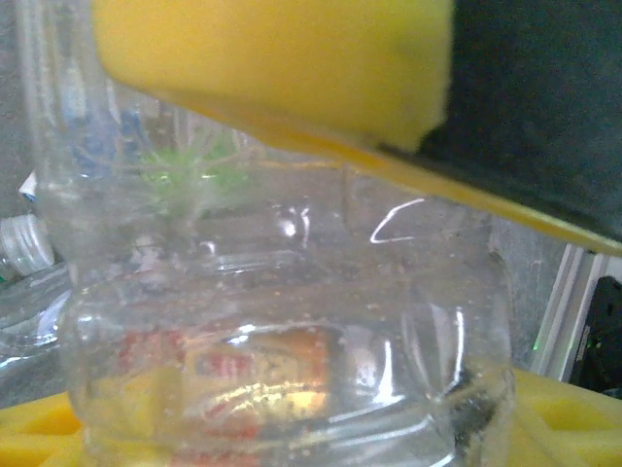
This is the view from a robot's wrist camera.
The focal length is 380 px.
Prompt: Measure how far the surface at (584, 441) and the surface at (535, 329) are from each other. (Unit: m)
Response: 0.396 m

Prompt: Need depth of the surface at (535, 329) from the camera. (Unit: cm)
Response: 39.3 cm

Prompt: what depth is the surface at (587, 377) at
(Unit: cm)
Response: 37.8 cm

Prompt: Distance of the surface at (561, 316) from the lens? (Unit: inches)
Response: 16.0 in

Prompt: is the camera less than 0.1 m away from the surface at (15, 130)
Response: nope

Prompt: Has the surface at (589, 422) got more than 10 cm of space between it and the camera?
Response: nope

